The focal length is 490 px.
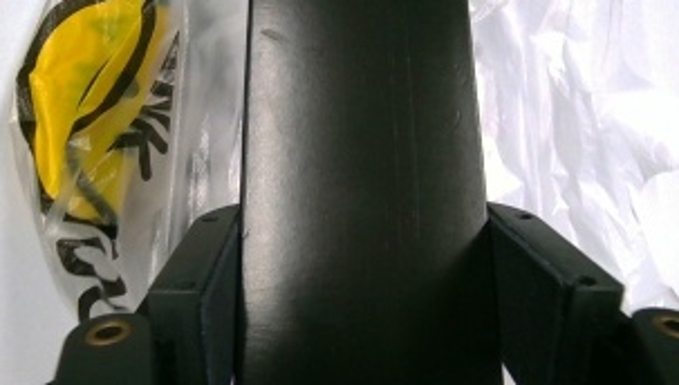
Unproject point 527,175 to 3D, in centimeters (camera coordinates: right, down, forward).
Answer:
(9.4, -0.8, 24.7)

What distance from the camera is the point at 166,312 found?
66 millimetres

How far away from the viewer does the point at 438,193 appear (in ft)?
0.30

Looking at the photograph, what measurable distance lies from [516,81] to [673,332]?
0.22 meters

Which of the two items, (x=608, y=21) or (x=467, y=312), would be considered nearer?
(x=467, y=312)

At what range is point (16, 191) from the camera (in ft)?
0.68

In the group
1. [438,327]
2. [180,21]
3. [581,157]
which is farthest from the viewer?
[581,157]

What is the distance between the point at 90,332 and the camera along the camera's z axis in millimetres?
63

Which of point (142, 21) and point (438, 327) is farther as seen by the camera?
point (142, 21)

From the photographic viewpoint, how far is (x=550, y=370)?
72mm

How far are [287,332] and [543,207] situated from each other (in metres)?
0.19

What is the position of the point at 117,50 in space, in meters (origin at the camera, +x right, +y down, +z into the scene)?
(-0.095, -0.061, 0.205)

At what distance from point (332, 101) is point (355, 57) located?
0.01 metres

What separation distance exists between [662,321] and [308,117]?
0.07 metres

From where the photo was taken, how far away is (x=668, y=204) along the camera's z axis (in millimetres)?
307

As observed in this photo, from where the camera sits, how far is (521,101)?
262mm

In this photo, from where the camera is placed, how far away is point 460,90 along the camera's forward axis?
9.8 centimetres

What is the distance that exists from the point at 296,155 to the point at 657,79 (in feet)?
1.08

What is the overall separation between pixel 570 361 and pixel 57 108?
0.19 metres

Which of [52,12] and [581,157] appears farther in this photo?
[581,157]

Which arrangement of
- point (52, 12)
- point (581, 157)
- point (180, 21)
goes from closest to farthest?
1. point (52, 12)
2. point (180, 21)
3. point (581, 157)

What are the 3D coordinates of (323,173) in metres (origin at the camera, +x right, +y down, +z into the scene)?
(-0.003, -0.004, 0.091)

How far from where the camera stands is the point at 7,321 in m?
0.19
